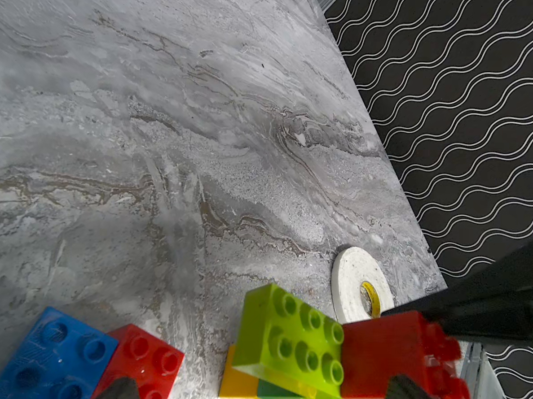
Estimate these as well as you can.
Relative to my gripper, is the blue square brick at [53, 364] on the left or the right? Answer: left
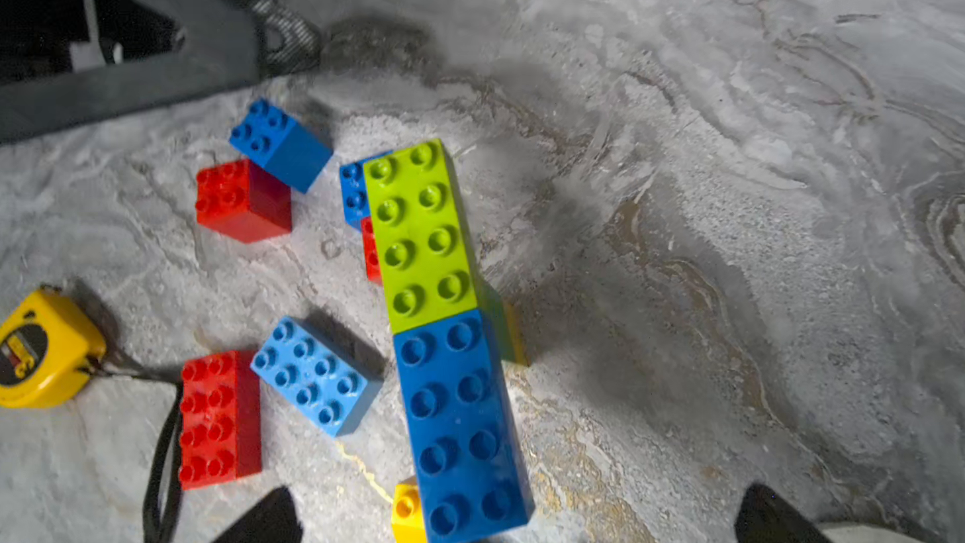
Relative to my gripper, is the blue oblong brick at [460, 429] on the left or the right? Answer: left
